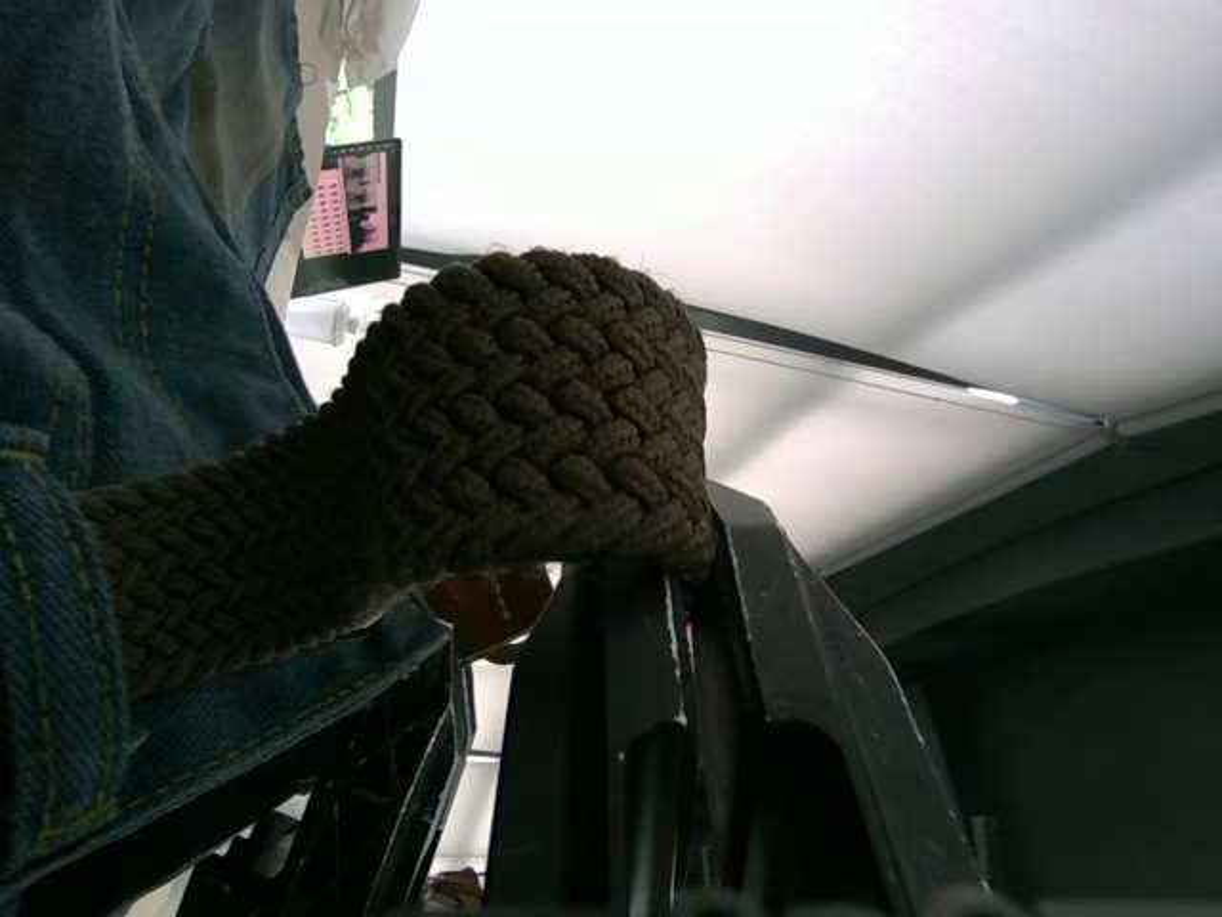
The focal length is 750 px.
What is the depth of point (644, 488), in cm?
7.1
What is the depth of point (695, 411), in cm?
8.1
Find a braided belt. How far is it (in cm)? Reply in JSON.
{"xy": [459, 459], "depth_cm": 7.0}
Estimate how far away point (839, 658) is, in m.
0.07
